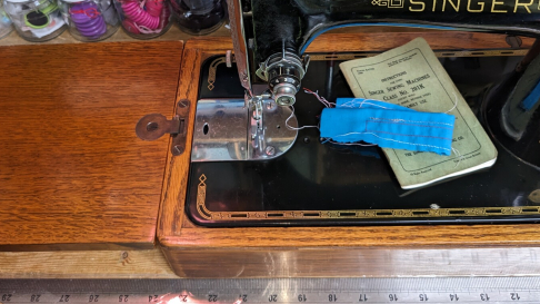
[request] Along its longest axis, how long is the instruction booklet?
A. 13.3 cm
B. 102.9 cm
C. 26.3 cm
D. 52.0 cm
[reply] A.
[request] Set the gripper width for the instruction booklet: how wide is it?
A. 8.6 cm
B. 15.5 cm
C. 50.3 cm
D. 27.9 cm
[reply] A.
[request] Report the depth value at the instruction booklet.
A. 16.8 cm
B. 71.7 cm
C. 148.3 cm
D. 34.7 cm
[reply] B.
